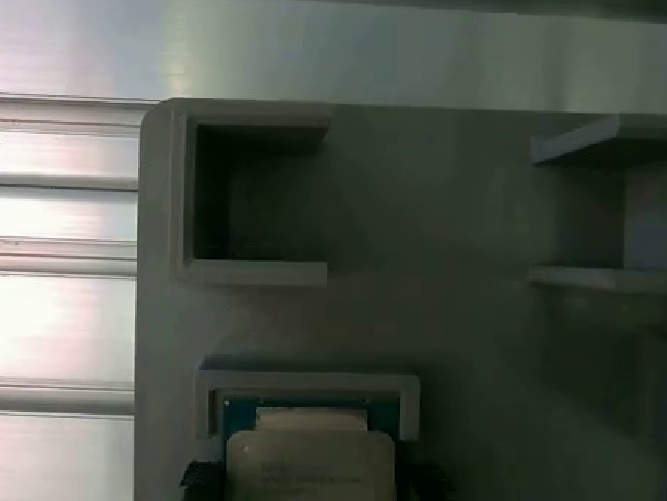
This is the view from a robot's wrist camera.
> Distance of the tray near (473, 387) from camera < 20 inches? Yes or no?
yes
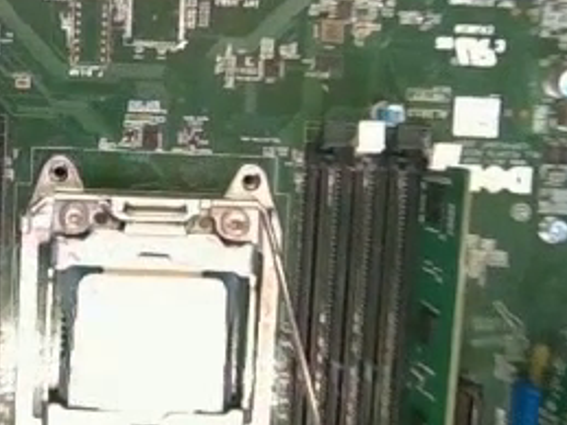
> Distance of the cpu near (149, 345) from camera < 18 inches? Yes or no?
yes
